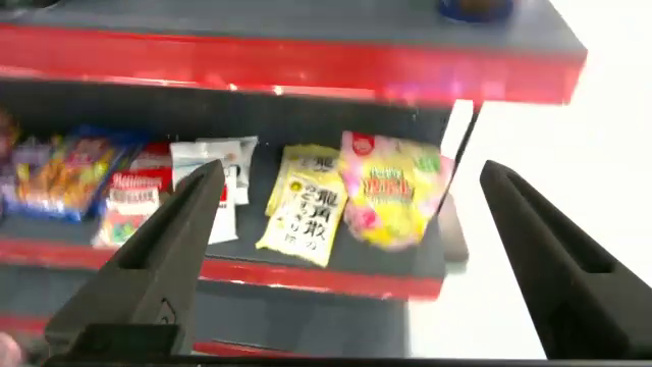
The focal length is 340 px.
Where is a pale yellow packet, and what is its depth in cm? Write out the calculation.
Pixel: (305, 199)
Endpoints: (279, 205), (338, 222)
Size in the image = sqrt((338 - 279)^2 + (222 - 205)^2) = 61 px
Real size: about 11.6 cm
Distance from the camera = focal length * real size / size in the image = 340 * 11.6 / 61 = 64.7 cm
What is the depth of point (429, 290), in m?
0.592
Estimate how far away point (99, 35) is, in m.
0.271
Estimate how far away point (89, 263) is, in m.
0.630
